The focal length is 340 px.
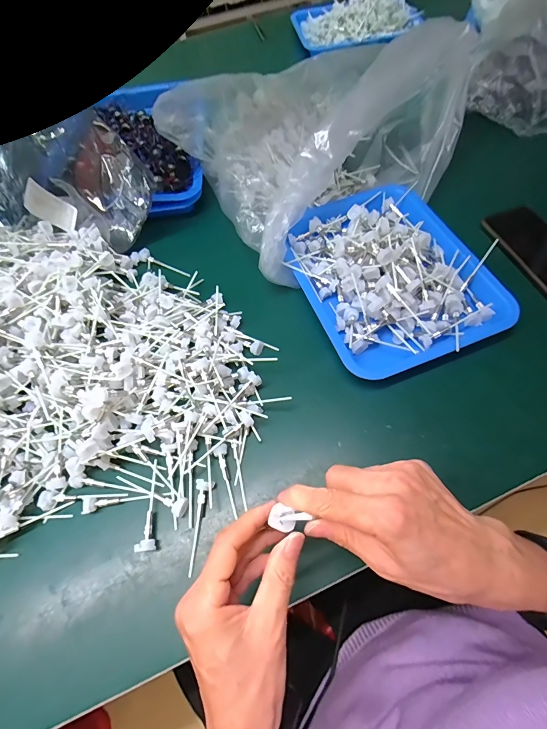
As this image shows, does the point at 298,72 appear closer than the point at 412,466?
No

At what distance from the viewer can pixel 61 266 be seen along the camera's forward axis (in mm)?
444

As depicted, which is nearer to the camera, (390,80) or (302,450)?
(302,450)

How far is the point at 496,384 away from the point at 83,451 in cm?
45.6

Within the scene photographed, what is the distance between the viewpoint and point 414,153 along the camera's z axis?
1.714 feet

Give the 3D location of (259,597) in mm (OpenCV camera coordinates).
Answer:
(-9, 149, 220)

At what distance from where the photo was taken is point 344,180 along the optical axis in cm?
54.9

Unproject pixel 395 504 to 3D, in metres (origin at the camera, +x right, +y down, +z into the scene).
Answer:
(0.075, 0.085, 0.211)

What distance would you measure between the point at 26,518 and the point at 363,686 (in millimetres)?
368

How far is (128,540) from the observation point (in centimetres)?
34.2

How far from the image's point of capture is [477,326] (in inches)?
17.03

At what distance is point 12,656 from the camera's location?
0.307 m

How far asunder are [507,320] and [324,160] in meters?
0.292

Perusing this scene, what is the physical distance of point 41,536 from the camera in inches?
14.01

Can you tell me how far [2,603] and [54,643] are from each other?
7.0 centimetres

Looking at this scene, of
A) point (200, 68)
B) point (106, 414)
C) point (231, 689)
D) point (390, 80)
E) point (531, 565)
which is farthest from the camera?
point (200, 68)

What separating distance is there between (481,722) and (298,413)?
0.262 metres

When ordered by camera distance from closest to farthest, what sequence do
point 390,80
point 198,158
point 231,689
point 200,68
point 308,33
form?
point 231,689, point 390,80, point 198,158, point 308,33, point 200,68

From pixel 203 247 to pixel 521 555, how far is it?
579 millimetres

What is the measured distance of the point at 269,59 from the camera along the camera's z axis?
918 mm

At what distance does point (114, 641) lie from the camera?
304 mm

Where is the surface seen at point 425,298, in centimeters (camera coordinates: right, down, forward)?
(18.5, -8.0, 42.1)

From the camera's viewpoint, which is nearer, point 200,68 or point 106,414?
point 106,414
